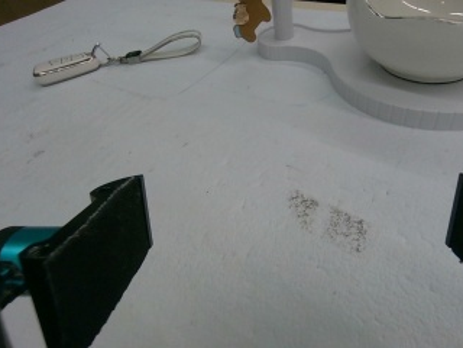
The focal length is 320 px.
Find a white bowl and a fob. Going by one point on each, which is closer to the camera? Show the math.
White bowl: pixel (436, 39), depth: about 19.1 cm
Fob: pixel (58, 68), depth: about 34.0 cm
Comparison: 19.1 < 34.0
Closer: white bowl
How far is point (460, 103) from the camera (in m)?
0.217
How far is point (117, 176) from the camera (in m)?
0.227
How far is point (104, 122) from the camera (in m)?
0.279
